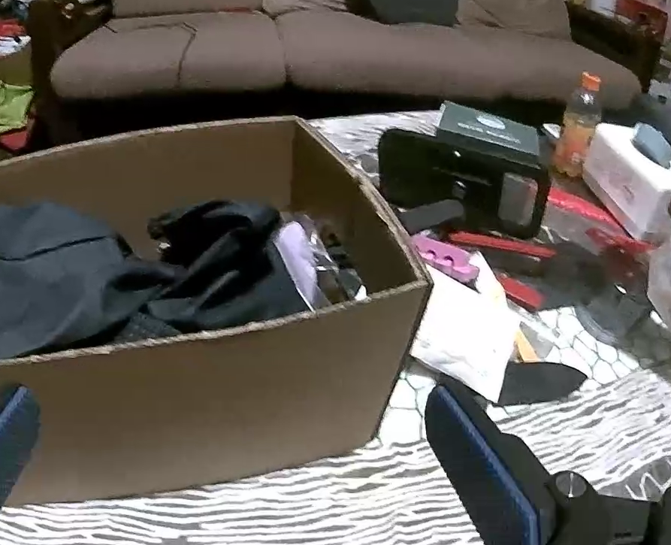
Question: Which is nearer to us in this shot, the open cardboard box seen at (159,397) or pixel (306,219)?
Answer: open cardboard box seen at (159,397)

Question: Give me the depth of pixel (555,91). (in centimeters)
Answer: 124.2

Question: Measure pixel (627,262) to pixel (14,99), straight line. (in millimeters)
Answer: 1476

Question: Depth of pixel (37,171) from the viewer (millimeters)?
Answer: 276

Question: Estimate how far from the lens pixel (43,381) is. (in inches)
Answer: 6.2

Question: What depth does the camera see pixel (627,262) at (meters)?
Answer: 0.393

